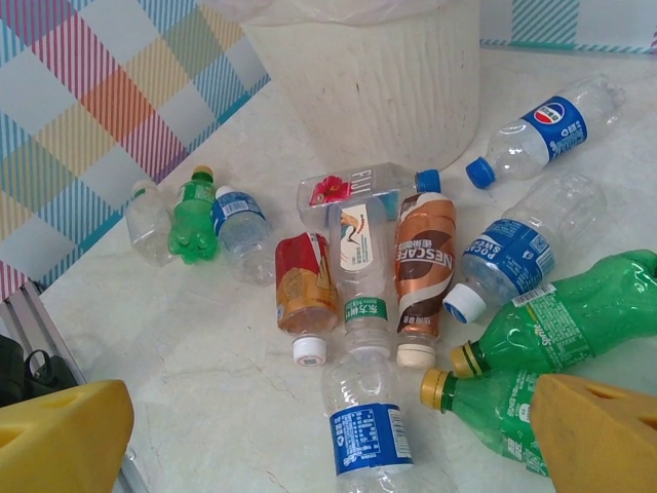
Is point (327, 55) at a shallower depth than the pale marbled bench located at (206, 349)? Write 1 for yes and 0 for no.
1
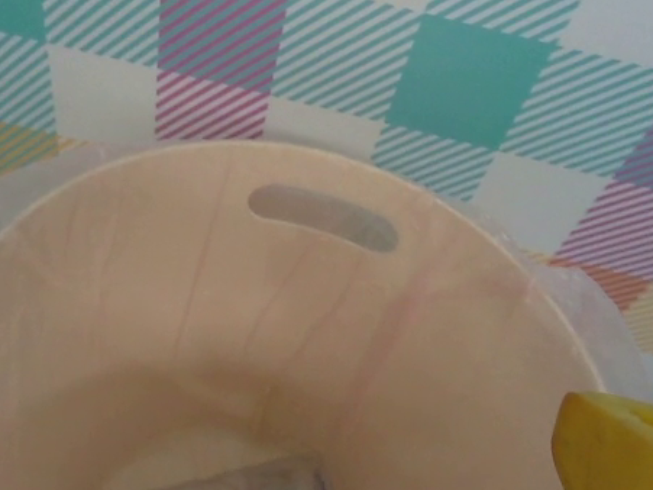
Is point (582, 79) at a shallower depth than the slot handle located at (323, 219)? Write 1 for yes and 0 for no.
0
